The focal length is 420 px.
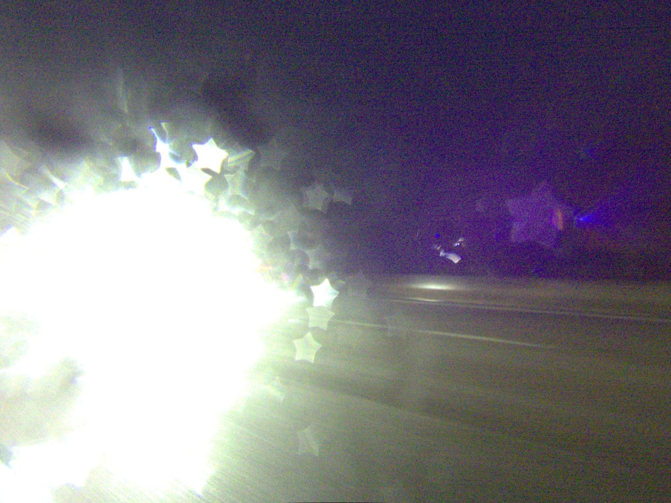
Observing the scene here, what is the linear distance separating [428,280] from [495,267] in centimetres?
213

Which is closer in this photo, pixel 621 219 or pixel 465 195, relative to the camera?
pixel 621 219

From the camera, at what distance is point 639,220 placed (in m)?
31.0

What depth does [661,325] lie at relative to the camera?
781 centimetres

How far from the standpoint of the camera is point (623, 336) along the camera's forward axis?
22.8ft

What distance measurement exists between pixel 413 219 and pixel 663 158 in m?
22.3

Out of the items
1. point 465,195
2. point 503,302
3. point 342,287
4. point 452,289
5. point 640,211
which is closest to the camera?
point 503,302

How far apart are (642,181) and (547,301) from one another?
26.9 meters

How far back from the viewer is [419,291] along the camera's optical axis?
43.6 ft

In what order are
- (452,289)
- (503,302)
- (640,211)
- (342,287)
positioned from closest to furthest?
(503,302)
(452,289)
(342,287)
(640,211)

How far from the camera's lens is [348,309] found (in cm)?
1096

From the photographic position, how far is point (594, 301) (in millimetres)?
10148

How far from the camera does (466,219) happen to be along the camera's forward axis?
4212cm

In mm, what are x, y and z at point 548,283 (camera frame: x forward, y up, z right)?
(10951, -832, 5612)

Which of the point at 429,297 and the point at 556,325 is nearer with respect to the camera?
the point at 556,325

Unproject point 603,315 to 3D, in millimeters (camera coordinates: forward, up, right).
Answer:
(9337, -1399, 6021)

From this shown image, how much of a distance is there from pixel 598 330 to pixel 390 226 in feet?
126

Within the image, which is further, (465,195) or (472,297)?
(465,195)

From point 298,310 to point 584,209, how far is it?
3033 cm

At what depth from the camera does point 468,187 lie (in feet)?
137

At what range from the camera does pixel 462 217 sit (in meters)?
42.1

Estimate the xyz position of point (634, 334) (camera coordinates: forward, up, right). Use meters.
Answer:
(7.13, -1.39, 5.13)

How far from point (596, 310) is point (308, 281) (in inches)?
386
